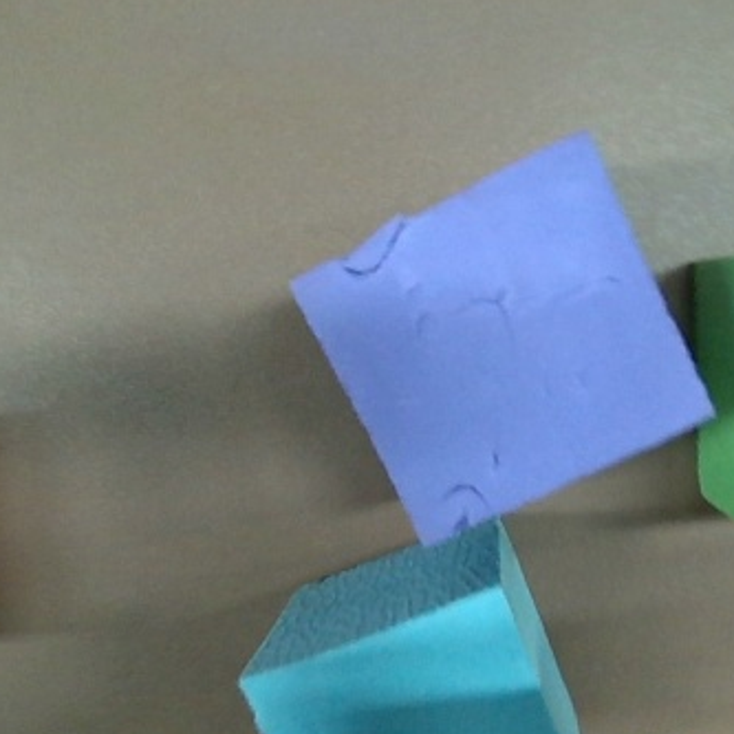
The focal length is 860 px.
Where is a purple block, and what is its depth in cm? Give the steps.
Location: (499, 336)
Edges: (357, 411), (650, 273)
Span in pixels = sqrt((650 - 357)^2 + (411 - 273)^2) = 324 px
Physical span ≈ 6.1 cm
Distance = focal length * physical span / span in pixels = 860 * 6.1 / 324 = 16.2 cm
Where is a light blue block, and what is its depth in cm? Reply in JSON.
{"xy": [406, 688], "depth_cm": 17.4}
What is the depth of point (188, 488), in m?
0.23
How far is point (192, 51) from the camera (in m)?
0.21
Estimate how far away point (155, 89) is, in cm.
21.2
